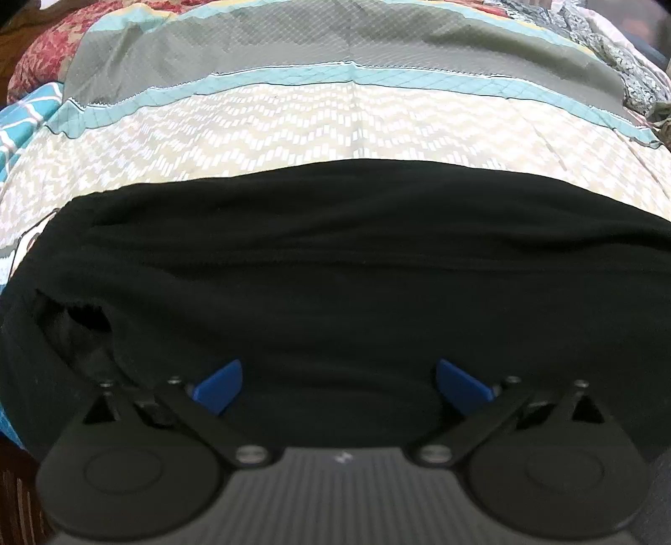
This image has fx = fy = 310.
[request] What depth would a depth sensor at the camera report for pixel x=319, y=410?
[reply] About 134 mm
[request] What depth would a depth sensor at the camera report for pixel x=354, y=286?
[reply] About 165 mm
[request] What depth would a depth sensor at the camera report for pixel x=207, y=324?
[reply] About 152 mm
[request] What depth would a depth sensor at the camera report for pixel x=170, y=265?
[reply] About 167 mm
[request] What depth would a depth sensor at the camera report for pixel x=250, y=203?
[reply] About 187 mm
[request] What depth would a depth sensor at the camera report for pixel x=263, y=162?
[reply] About 239 mm
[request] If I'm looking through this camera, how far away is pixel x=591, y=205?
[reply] About 184 mm
